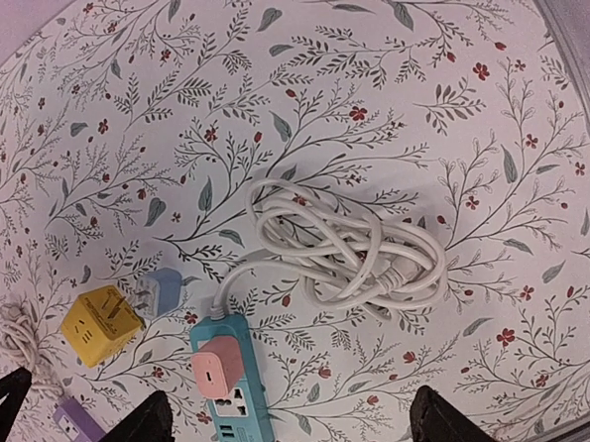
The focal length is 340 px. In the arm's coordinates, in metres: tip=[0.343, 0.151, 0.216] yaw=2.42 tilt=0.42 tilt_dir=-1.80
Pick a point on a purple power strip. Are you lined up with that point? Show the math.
Purple power strip: pixel (76, 421)
Where the gripper would land: (333, 294)
Offset right in the image ~ -0.342 m
Offset up in the image ~ -0.213 m
Image right, in the arm's axes = (cos(yaw), sin(yaw)) = (cos(2.42), sin(2.42)) = (-0.751, 0.661)
Image up, in the arm's axes = (-sin(yaw), cos(yaw)) = (-0.661, -0.751)
Move = offset right * image right + offset up * image up = -0.342 * (-0.751, 0.661) + (-0.213) * (-0.661, -0.751) = (0.398, -0.066) m
Goal = tip + move = (0.343, 0.151) + (0.398, -0.066) = (0.741, 0.085) m
Length of the move = sqrt(0.398**2 + (-0.066)**2) = 0.403 m
Lined up (within 0.02 m)? 0.403 >= 0.02, so no
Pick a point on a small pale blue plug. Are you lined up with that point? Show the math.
Small pale blue plug: pixel (162, 290)
Where the gripper would land: (333, 294)
Offset right in the image ~ -0.154 m
Offset up in the image ~ -0.006 m
Image right, in the arm's axes = (cos(yaw), sin(yaw)) = (cos(2.42), sin(2.42)) = (-0.751, 0.661)
Image up, in the arm's axes = (-sin(yaw), cos(yaw)) = (-0.661, -0.751)
Move = offset right * image right + offset up * image up = -0.154 * (-0.751, 0.661) + (-0.006) * (-0.661, -0.751) = (0.120, -0.097) m
Goal = tip + move = (0.343, 0.151) + (0.120, -0.097) = (0.463, 0.054) m
Length of the move = sqrt(0.120**2 + (-0.097)**2) = 0.154 m
Lined up (within 0.02 m)? 0.154 >= 0.02, so no
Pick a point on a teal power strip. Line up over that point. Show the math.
Teal power strip: pixel (246, 416)
Where the gripper would land: (333, 294)
Offset right in the image ~ -0.082 m
Offset up in the image ~ -0.132 m
Image right, in the arm's axes = (cos(yaw), sin(yaw)) = (cos(2.42), sin(2.42)) = (-0.751, 0.661)
Image up, in the arm's axes = (-sin(yaw), cos(yaw)) = (-0.661, -0.751)
Move = offset right * image right + offset up * image up = -0.082 * (-0.751, 0.661) + (-0.132) * (-0.661, -0.751) = (0.149, 0.045) m
Goal = tip + move = (0.343, 0.151) + (0.149, 0.045) = (0.492, 0.196) m
Length of the move = sqrt(0.149**2 + 0.045**2) = 0.156 m
Lined up already (within 0.02 m)? 0.156 >= 0.02, so no
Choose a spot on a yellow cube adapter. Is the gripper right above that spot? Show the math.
Yellow cube adapter: pixel (97, 325)
Where the gripper would land: (333, 294)
Offset right in the image ~ -0.222 m
Offset up in the image ~ -0.042 m
Image right, in the arm's axes = (cos(yaw), sin(yaw)) = (cos(2.42), sin(2.42)) = (-0.751, 0.661)
Image up, in the arm's axes = (-sin(yaw), cos(yaw)) = (-0.661, -0.751)
Move = offset right * image right + offset up * image up = -0.222 * (-0.751, 0.661) + (-0.042) * (-0.661, -0.751) = (0.194, -0.115) m
Goal = tip + move = (0.343, 0.151) + (0.194, -0.115) = (0.537, 0.036) m
Length of the move = sqrt(0.194**2 + (-0.115)**2) = 0.226 m
Lined up (within 0.02 m)? 0.226 >= 0.02, so no
